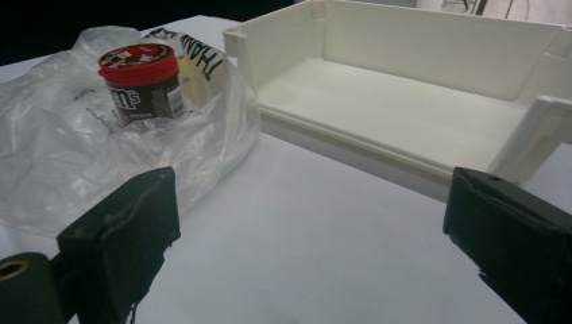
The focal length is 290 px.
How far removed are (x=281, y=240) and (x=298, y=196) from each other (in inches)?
1.68

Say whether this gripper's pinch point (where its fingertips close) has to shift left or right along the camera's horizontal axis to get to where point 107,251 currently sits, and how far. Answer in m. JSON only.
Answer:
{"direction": "left", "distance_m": 0.045}

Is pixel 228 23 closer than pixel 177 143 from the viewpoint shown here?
No

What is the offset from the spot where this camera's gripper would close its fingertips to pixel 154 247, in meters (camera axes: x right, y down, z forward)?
(-0.042, 0.016, -0.038)

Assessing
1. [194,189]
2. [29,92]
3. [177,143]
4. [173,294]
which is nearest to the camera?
[173,294]

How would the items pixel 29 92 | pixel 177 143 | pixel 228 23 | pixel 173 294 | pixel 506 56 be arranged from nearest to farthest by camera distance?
pixel 173 294 → pixel 177 143 → pixel 29 92 → pixel 506 56 → pixel 228 23

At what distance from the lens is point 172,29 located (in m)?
0.57

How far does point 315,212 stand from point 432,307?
91 millimetres

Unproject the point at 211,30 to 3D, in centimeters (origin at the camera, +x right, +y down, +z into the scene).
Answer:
(-14.4, -25.5, 56.9)

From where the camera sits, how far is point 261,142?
0.916 feet

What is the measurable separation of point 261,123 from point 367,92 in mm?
157

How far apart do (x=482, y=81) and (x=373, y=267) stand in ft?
0.94

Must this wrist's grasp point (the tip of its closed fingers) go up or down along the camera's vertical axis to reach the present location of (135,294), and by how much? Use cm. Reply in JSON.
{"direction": "down", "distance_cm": 2.4}

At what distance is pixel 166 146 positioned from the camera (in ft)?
0.72

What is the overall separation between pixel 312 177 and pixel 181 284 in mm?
124

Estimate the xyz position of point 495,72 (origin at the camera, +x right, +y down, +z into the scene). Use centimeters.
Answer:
(23.9, -10.1, 33.0)

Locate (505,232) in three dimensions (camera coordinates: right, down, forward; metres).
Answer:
(0.051, 0.017, 0.068)

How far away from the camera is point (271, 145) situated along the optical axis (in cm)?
27.6

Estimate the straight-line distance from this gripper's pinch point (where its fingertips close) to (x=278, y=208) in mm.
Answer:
110

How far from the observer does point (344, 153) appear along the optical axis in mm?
254

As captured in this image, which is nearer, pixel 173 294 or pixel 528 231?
pixel 528 231

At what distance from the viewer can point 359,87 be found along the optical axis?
1.198 feet

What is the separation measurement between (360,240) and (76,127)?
28.4cm

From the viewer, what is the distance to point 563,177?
243mm

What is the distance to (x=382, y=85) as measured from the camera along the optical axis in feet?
1.20

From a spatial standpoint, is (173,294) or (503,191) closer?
(503,191)

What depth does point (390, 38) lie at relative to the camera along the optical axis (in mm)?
371
